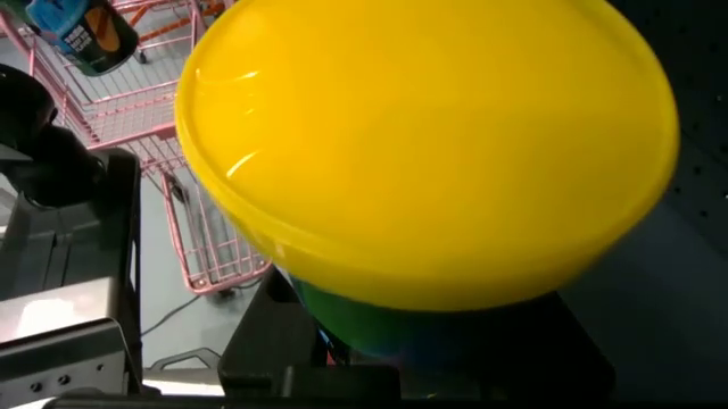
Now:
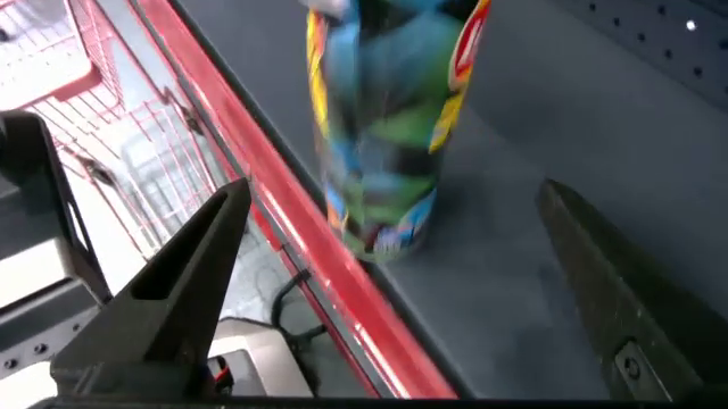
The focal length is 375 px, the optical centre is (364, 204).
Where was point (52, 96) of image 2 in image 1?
[155, 134]
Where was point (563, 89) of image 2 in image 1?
[624, 275]
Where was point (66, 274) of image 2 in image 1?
[107, 315]
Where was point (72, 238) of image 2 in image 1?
[125, 278]
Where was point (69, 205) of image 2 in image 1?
[134, 243]
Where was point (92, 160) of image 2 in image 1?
[174, 178]
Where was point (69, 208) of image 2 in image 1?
[133, 247]
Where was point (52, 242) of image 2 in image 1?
[107, 280]
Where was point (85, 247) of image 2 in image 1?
[134, 287]
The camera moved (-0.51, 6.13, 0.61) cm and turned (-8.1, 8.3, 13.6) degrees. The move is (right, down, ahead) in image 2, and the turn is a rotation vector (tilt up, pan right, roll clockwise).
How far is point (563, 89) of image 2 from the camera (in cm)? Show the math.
In image 1: (624, 275)
Lens distortion: small
Without the rotation = (624, 275) rotated by (8.1, -8.3, -13.6) degrees = (552, 167)
Shift in y = 167 - 89 = 78 px
Pixels from centre = 167 - 204 = -37 px
Depth = (focal length · move down - pixels from centre · move ahead) / shift = (375 · 6.13 - (-37) · 0.61) / 78 = (2298.75 - (-22.57)) / 78 = 2321.32 / 78 = 29.8 cm
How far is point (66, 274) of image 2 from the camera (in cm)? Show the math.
In image 1: (107, 315)
Lens distortion: small
Without the rotation = (107, 315) rotated by (8.1, -8.3, -13.6) degrees = (64, 336)
Shift in y = 336 - 274 = 62 px
Pixels from centre = 336 - 204 = 132 px
Depth = (focal length · move down - pixels from centre · move ahead) / shift = (375 · 6.13 - 132 · 0.61) / 62 = (2298.75 - 80.52) / 62 = 2218.23 / 62 = 35.8 cm
